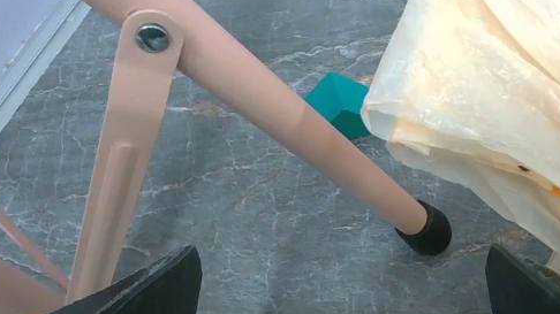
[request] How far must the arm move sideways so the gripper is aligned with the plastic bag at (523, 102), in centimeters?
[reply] Approximately 4.1 cm to the right.
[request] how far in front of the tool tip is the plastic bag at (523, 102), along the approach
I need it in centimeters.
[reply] 0.6 cm more.
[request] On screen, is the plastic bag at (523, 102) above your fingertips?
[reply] Yes.
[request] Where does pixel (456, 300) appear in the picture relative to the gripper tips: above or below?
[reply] In the picture, pixel (456, 300) is below the gripper tips.
